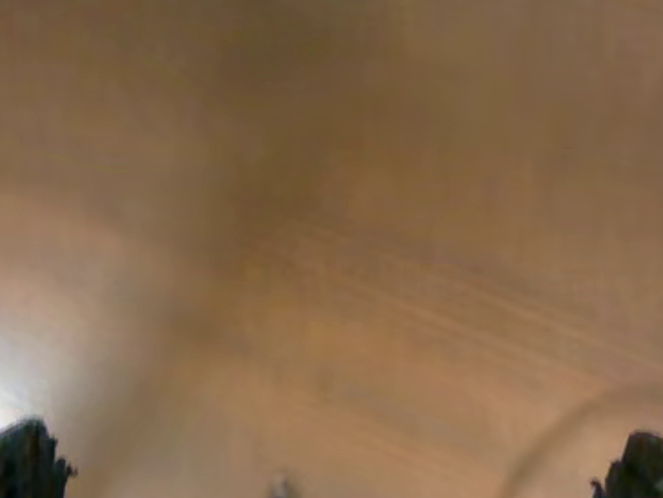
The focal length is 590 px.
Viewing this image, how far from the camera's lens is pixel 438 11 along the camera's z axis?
375mm

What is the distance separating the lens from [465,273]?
342 mm

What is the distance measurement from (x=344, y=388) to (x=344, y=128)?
0.161 m

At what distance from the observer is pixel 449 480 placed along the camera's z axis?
12.82 inches

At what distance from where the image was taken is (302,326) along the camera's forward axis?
359 mm

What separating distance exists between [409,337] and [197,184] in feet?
0.562

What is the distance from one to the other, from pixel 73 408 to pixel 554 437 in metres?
0.296

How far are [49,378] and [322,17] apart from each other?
301mm

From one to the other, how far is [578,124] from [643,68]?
0.050m

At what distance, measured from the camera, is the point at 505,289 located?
1.102 ft

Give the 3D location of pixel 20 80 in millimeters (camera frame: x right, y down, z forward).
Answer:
(-233, -126, 441)

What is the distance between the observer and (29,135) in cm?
43.0

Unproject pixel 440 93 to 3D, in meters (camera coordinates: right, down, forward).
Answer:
(0.068, -0.097, 0.365)

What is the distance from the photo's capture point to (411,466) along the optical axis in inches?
13.05

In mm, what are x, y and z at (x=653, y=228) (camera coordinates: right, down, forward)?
(179, -12, 323)

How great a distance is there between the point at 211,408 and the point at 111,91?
0.233 metres

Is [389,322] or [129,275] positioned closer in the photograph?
[389,322]

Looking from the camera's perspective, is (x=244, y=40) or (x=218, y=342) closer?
(x=218, y=342)

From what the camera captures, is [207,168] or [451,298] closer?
[451,298]

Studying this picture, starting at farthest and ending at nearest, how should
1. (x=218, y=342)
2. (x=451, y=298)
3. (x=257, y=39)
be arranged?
(x=257, y=39), (x=218, y=342), (x=451, y=298)

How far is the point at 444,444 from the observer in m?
0.329

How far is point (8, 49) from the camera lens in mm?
449

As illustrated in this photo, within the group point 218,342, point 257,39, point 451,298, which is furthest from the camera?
point 257,39
